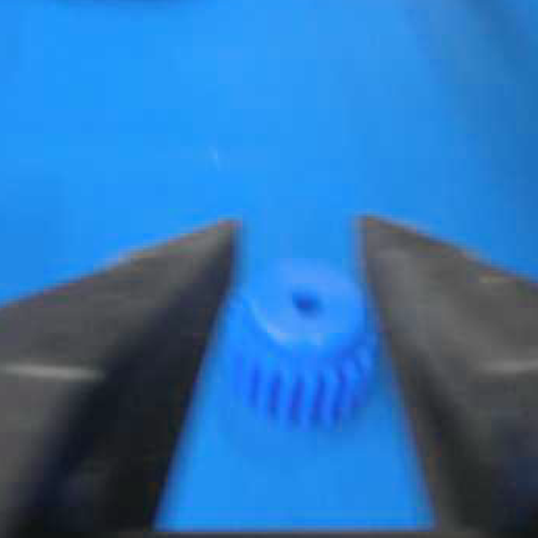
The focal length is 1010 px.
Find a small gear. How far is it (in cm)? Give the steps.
Pixel: (305, 335)
Edge pixels: (302, 425), (306, 262)
Apparent size = √((306 − 302)² + (425 − 262)²) = 163 px
Actual size ≈ 6.9 cm
Distance = focal length × actual size ÷ apparent size = 1010 × 6.9 ÷ 163 = 42.8 cm
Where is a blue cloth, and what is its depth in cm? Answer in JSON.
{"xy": [25, 125], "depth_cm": 56.5}
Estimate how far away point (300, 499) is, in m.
0.39
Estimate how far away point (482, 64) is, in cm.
67.4
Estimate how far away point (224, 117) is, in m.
0.59
